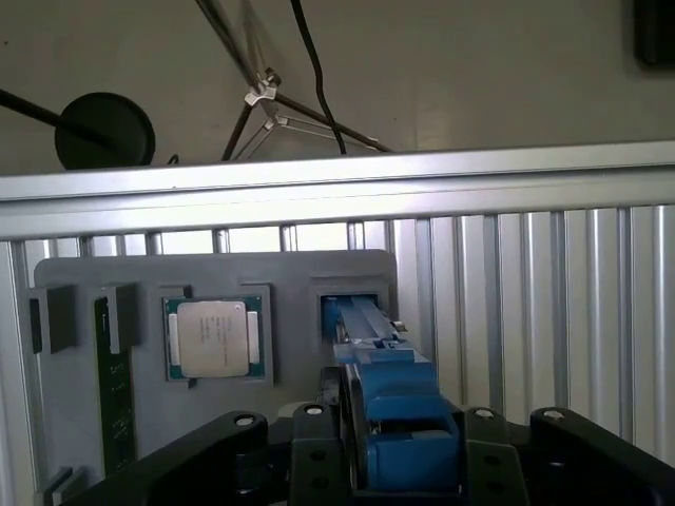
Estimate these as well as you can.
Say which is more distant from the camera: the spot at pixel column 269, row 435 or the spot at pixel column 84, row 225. It would be the spot at pixel column 84, row 225.
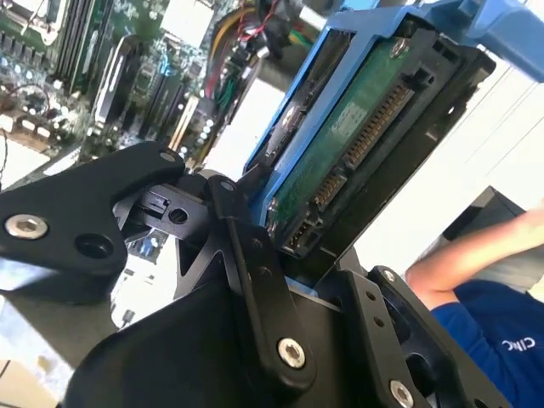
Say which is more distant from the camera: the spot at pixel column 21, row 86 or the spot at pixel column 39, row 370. It would be the spot at pixel column 21, row 86.
